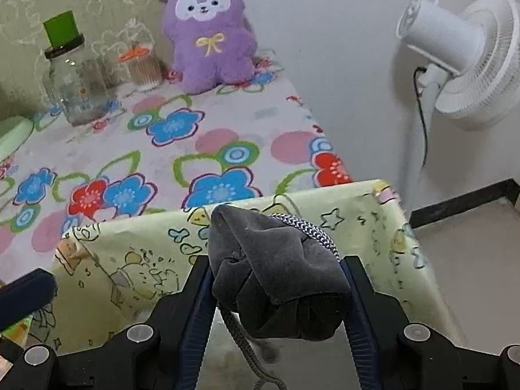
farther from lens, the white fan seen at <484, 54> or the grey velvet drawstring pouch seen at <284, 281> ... white fan
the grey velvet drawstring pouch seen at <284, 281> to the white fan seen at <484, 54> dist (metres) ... 0.612
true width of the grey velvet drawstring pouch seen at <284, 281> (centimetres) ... 4.0
